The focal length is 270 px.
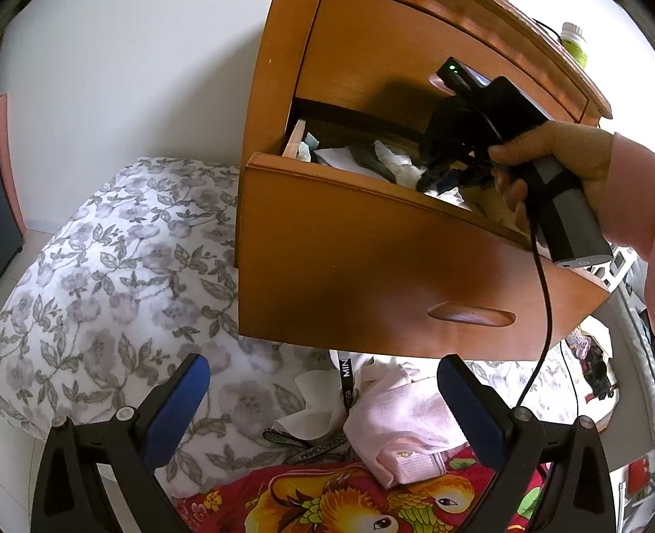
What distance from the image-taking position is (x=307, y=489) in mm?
132

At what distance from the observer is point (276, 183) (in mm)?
121

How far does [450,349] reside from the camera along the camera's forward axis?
0.232 meters

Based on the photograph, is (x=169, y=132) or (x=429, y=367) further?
(x=169, y=132)

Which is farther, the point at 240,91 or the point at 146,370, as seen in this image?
the point at 240,91

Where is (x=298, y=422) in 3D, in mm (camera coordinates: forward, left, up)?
(234, 28, -153)

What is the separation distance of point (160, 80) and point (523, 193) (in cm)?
80.8

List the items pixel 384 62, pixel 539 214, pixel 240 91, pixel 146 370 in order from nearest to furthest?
pixel 539 214 → pixel 384 62 → pixel 146 370 → pixel 240 91

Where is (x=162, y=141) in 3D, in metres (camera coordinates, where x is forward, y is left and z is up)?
(0.610, 0.471, 0.367)

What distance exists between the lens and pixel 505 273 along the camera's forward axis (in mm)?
161

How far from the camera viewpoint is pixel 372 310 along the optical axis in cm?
18.7

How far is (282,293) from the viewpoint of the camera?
6.86 inches

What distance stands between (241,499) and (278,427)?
0.399ft

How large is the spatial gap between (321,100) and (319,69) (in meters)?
0.037

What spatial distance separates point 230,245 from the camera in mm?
449

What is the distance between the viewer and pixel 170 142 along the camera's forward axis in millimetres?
614

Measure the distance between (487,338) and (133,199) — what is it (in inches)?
26.55
